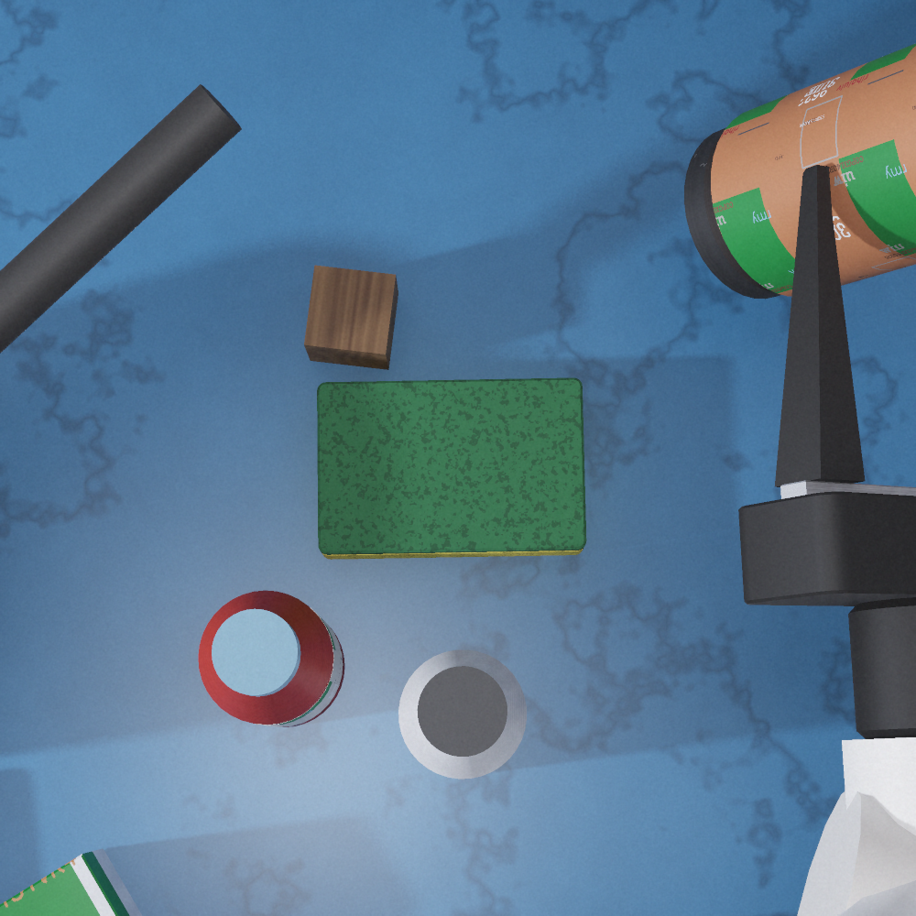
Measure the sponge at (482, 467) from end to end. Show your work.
Real size ≈ 10.6 cm
Edges: (317, 471), (584, 466)
Size in pixels = √((584 − 317)² + (471 − 466)²) = 267 px
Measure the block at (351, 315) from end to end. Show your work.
Real size ≈ 4.0 cm
Edges: (346, 364), (357, 270)
Size in pixels = √((357 − 346)² + (364 − 270)²) = 95 px
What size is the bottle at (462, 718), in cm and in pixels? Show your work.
Real size ≈ 4.5 cm
Edges: (462, 649), (462, 778)
Size in pixels = 778 − 649 = 129 px
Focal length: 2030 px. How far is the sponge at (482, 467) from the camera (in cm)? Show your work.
Distance = focal length × real size / size in pixels = 2030 × 10.6 / 267 = 80.6 cm
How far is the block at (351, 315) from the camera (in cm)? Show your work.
Distance = focal length × real size / size in pixels = 2030 × 4.0 / 95 = 85.5 cm
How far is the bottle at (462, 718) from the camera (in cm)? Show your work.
Distance = focal length × real size / size in pixels = 2030 × 4.5 / 129 = 70.8 cm
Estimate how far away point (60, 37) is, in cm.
86.0
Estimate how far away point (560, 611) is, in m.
0.824
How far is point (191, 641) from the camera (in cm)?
82.3
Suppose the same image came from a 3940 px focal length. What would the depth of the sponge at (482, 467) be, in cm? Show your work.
Distance = focal length × real size / size in pixels = 3940 × 10.6 / 267 = 156.4 cm
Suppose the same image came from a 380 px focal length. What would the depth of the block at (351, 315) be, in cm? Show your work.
Distance = focal length × real size / size in pixels = 380 × 4.0 / 95 = 16.0 cm
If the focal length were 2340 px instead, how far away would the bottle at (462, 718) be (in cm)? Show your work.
Distance = focal length × real size / size in pixels = 2340 × 4.5 / 129 = 81.6 cm
